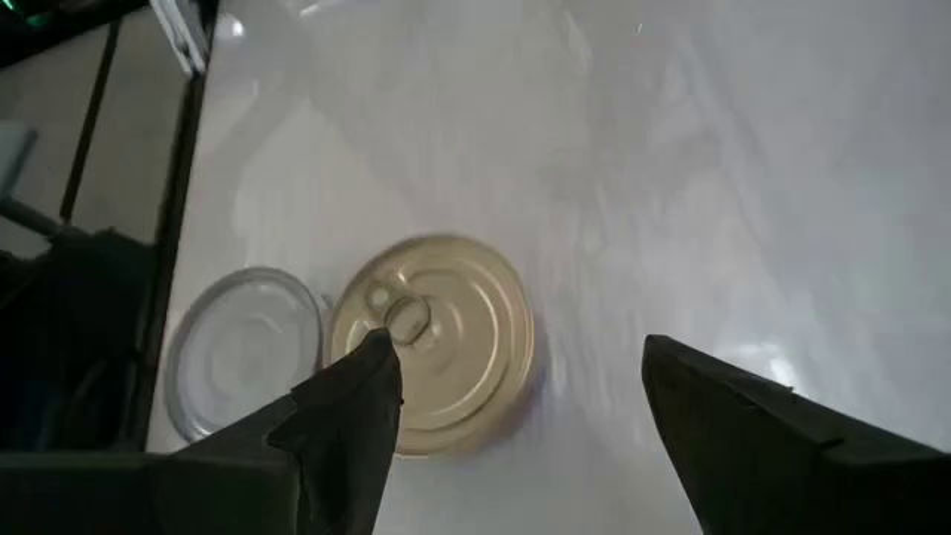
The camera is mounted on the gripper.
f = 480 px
If you read the photo like a line of English text, does the silver-lidded tin seen at x=244, y=354 come before or after the middle?
a: before
b: after
a
Would the part of the silver-lidded tin seen at x=244, y=354 survive a crop that discards the right half of the image?
a: yes
b: no
a
